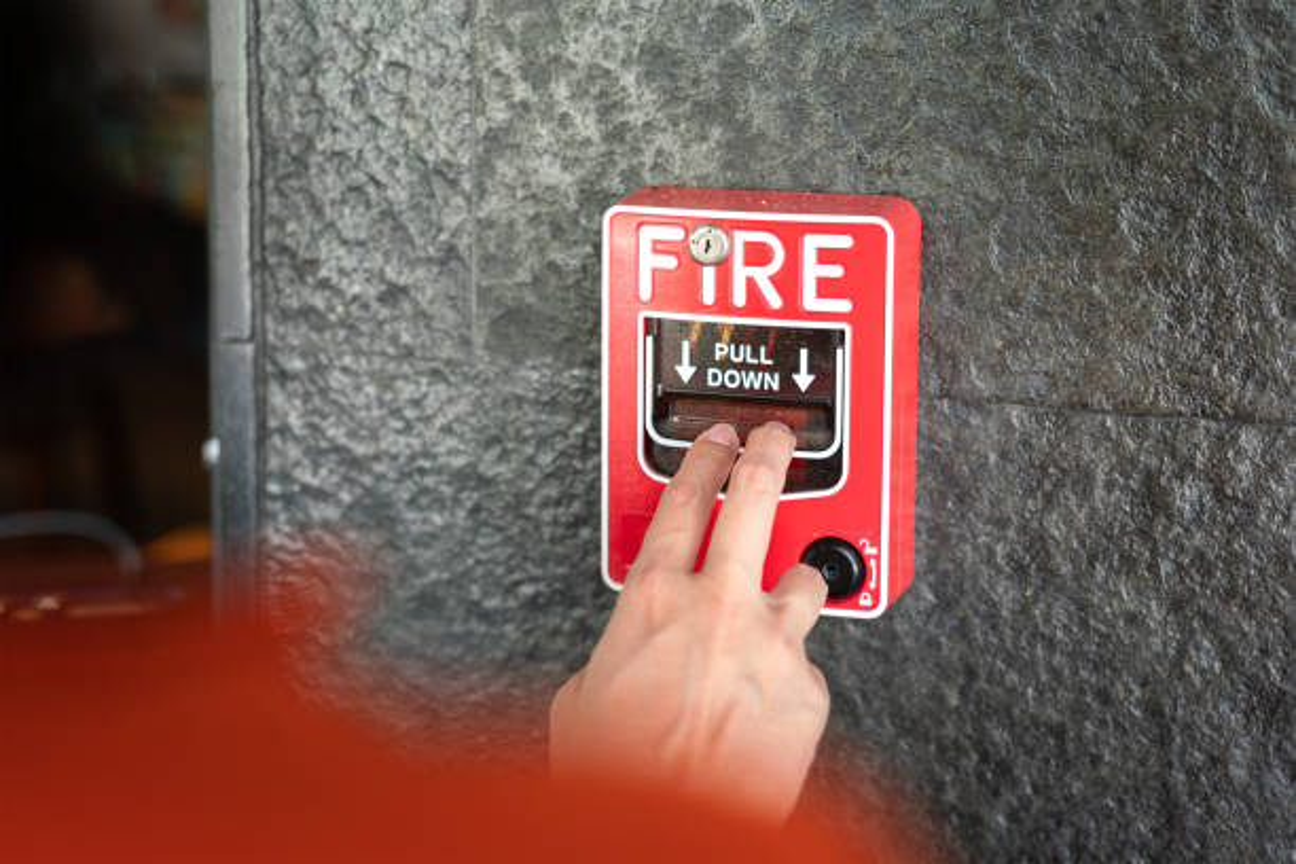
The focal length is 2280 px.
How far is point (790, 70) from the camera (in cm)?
69.6
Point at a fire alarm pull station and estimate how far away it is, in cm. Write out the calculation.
Location: (761, 363)
Opposite edges: (693, 189), (867, 617)
Size in pixels = sqrt((867 - 693)^2 + (617 - 189)^2) = 462 px
True size ≈ 13.6 cm
Distance = focal length * true size / size in pixels = 2280 * 13.6 / 462 = 67.1 cm
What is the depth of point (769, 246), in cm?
66.9
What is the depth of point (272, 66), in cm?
76.0
